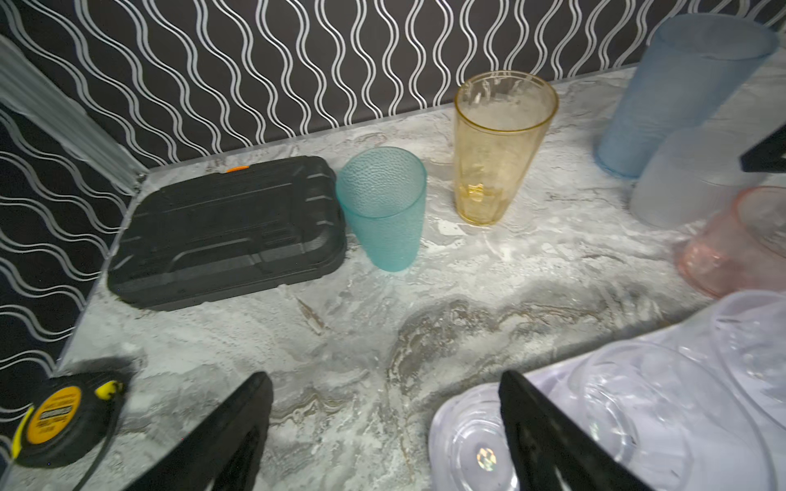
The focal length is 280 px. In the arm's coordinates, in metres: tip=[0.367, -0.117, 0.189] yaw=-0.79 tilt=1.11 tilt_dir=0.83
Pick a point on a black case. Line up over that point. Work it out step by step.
Black case: pixel (230, 234)
Going straight down, the gripper lands at: (408, 423)
Error right in the picture ~ -0.176 m
Error up in the picture ~ 0.155 m
Picture right, in the arm's axes = (cos(yaw), sin(yaw)) = (cos(-0.79), sin(-0.79)) = (0.704, -0.710)
Picture up, in the arm's axes = (-sin(yaw), cos(yaw)) = (0.710, 0.704)
Move = error right * picture right + error up * picture up = -0.176 * (0.704, -0.710) + 0.155 * (0.710, 0.704) = (-0.014, 0.234) m
Target = tip + move = (0.367, -0.117) + (-0.014, 0.234) = (0.353, 0.117) m
Length of the move = sqrt((-0.014)**2 + 0.234**2) = 0.234 m
Already lined up (within 0.02 m)? 0.234 >= 0.02, so no
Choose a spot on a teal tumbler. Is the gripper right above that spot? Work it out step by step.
Teal tumbler: pixel (380, 185)
Going straight down, the gripper lands at: (408, 423)
Error right in the picture ~ -0.014 m
Error up in the picture ~ 0.182 m
Picture right, in the arm's axes = (cos(yaw), sin(yaw)) = (cos(-0.79), sin(-0.79)) = (0.704, -0.710)
Picture up, in the arm's axes = (-sin(yaw), cos(yaw)) = (0.710, 0.704)
Move = error right * picture right + error up * picture up = -0.014 * (0.704, -0.710) + 0.182 * (0.710, 0.704) = (0.119, 0.138) m
Target = tip + move = (0.367, -0.117) + (0.119, 0.138) = (0.486, 0.021) m
Length of the move = sqrt(0.119**2 + 0.138**2) = 0.182 m
Lined up (within 0.02 m)? 0.182 >= 0.02, so no
